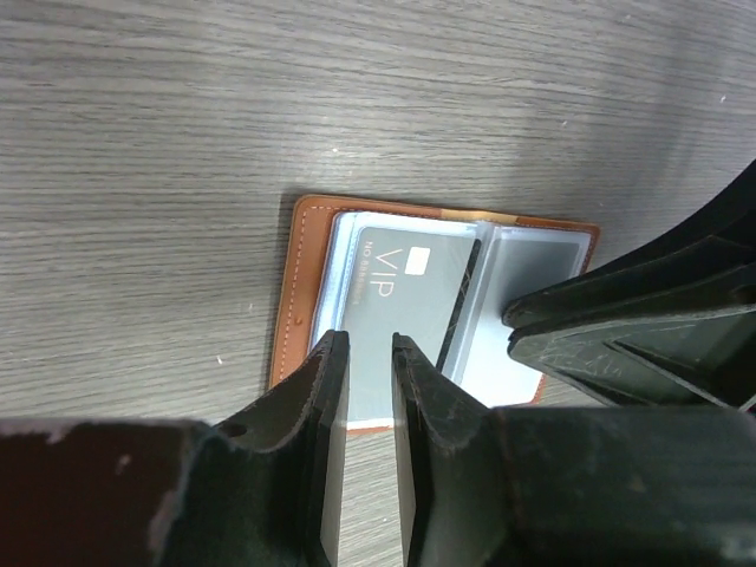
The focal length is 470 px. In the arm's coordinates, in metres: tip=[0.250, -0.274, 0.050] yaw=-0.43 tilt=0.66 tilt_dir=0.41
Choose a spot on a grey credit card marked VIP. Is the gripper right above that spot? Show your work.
Grey credit card marked VIP: pixel (408, 272)
Spot straight below the gripper: (332, 306)
Offset right in the picture: about 0.031 m
Offset up in the picture: about 0.009 m
Picture right, in the arm's axes = (cos(yaw), sin(yaw)) = (cos(-0.43), sin(-0.43)) = (0.909, -0.417)
Picture up, in the arm's axes = (-sin(yaw), cos(yaw)) = (0.417, 0.909)
Move = offset right * picture right + offset up * picture up = 0.031 * (0.909, -0.417) + 0.009 * (0.417, 0.909) = (0.032, -0.005) m
Goal = tip + move = (0.250, -0.274) + (0.032, -0.005) = (0.282, -0.279) m
Distance to move = sqrt(0.032^2 + (-0.005)^2) = 0.032 m
Lined up (within 0.02 m)? 0.032 >= 0.02, so no
